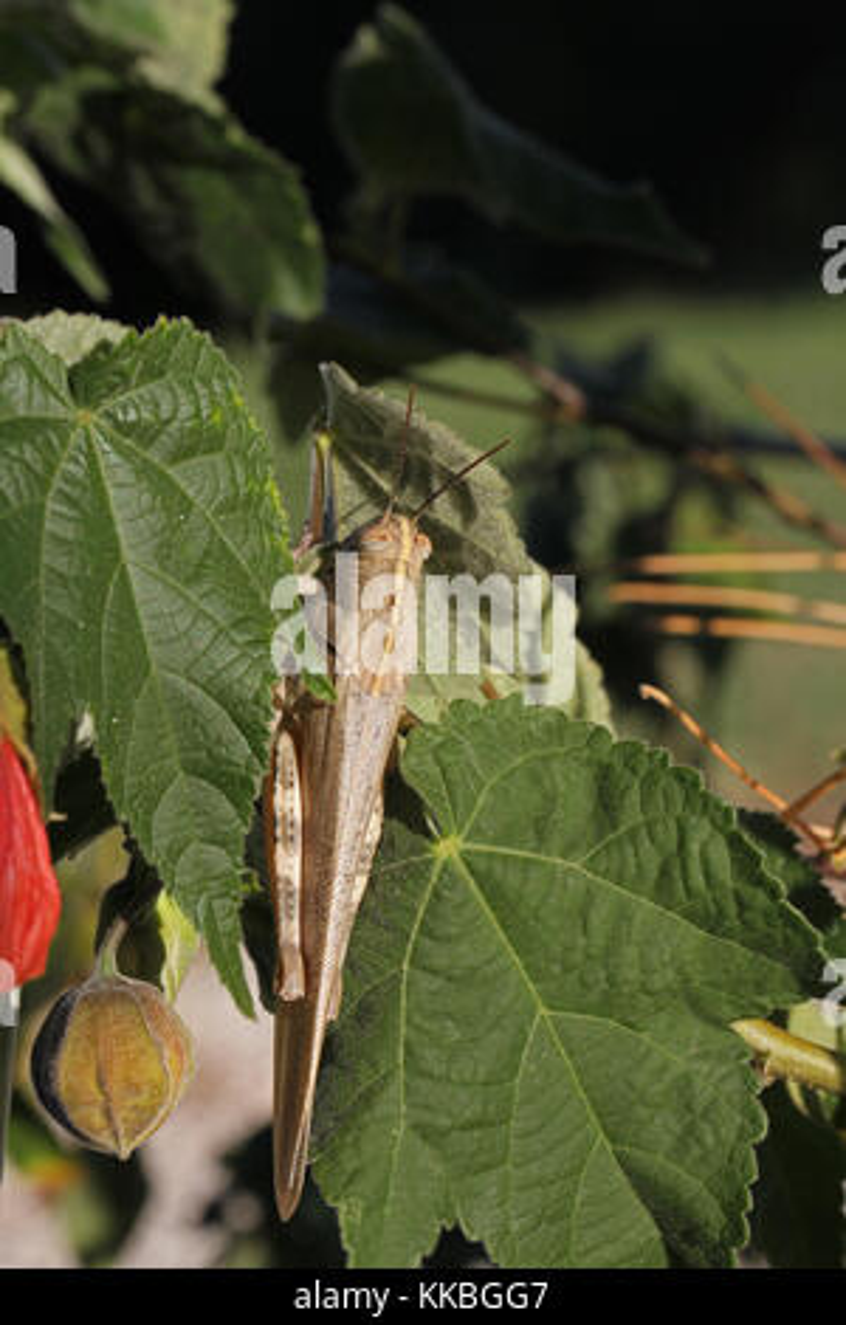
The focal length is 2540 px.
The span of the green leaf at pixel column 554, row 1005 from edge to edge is five centimetres.
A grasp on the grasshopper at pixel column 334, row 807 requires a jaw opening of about one centimetre.
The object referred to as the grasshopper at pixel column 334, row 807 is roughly seven centimetres long.
